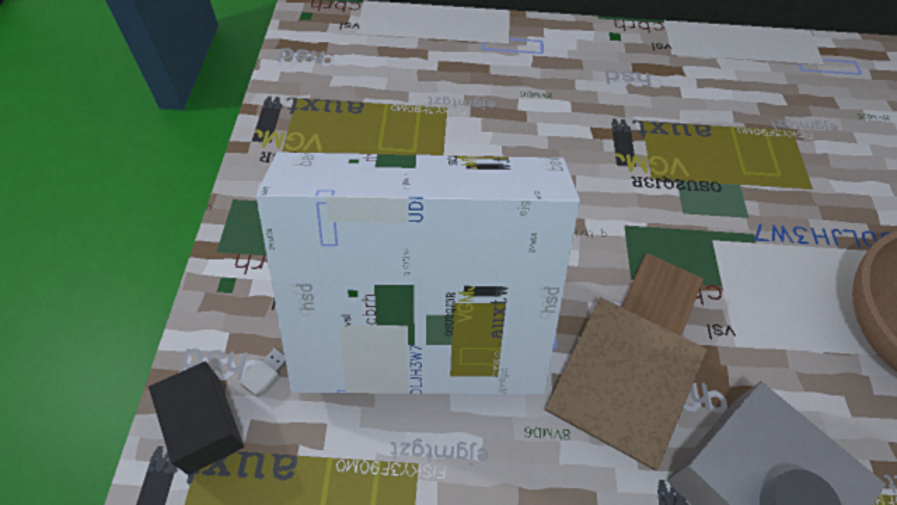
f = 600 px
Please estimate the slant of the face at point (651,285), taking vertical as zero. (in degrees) 90
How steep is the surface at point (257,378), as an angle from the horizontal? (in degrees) 2
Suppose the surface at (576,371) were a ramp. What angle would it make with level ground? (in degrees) 10
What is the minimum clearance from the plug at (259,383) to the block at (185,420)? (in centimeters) 1.1
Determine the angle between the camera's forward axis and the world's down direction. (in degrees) 33
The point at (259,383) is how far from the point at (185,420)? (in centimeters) 4.9
